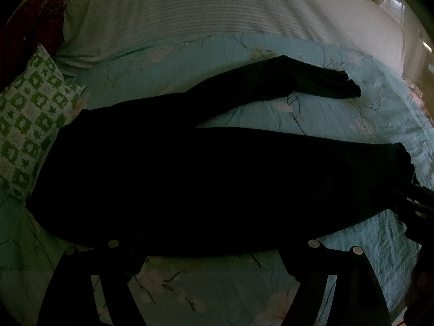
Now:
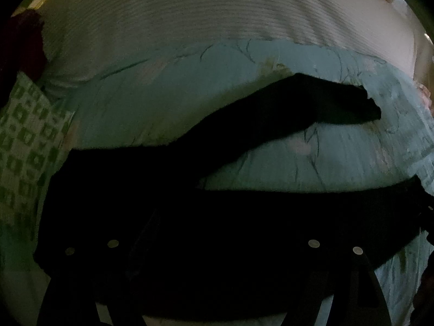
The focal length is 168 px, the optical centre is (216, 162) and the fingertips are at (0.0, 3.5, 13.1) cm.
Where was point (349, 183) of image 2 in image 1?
[329, 136]
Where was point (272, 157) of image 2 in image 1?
[259, 112]
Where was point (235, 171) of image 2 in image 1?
[226, 121]
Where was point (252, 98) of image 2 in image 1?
[243, 70]
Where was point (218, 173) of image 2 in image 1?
[211, 121]
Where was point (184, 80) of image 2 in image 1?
[186, 60]
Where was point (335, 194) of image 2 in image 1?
[315, 139]
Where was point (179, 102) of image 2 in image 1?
[181, 77]
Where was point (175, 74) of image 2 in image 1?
[179, 56]
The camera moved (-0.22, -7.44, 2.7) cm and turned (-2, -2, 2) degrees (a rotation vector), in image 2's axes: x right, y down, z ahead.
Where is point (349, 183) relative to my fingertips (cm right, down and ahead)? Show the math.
In image 1: (329, 136)
Lens distortion: too large to triangulate
Estimated depth ≈ 15.0 cm
Right of the camera ≈ 15.5 cm
Down from the camera ≈ 2.3 cm
Offset = (right, down, depth) - fingertips = (15.5, 2.3, 15.0) - (0.0, 3.5, 13.1) = (15.5, -1.2, 1.9) cm
Between the fingers? no
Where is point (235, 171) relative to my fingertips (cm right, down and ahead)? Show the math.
In image 1: (226, 121)
Lens distortion: small
With the camera's turn undone = (226, 121) rotated by (2, 2, -2) degrees = (230, 114)
Shift in y = 114 - 171 = -57 px
Pixels from centre = 114 - 162 = -48 px
Depth = (focal length · move down - pixels from centre · move ahead) / shift = (168 · (-7.44) - (-48) · 2.7) / (-57) = (-1249.92 - (-129.6)) / (-57) = -1120.32 / (-57) = 19.7 cm
Right of the camera = (x - centre x) · depth / focal length = (235 - 216) · 19.7 / 168 = 2.2 cm
Down from the camera = (y - centre y) · depth / focal length = (171 - 162) · 19.7 / 168 = 1.1 cm
Offset = (right, down, depth) - fingertips = (2.2, 1.1, 19.7) - (0.0, 3.5, 13.1) = (2.2, -2.4, 6.6) cm
Between the fingers? no
